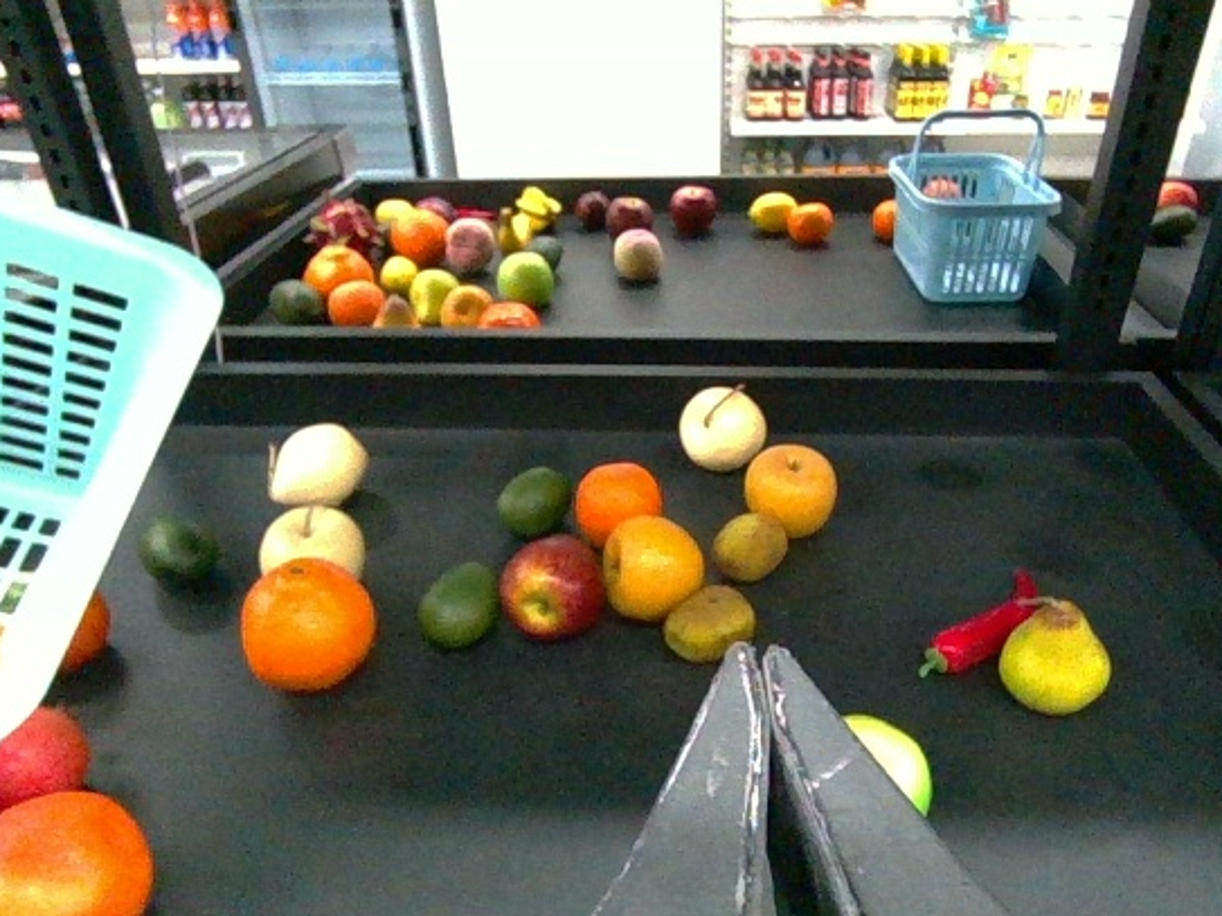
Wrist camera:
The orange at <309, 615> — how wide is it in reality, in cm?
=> 9.1 cm
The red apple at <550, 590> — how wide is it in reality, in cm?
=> 8.0 cm
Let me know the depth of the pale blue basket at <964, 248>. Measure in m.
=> 1.289 m
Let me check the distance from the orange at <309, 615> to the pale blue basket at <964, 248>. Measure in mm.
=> 1035 mm
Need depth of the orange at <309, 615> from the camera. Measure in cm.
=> 63.3 cm
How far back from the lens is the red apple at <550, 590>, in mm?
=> 685 mm
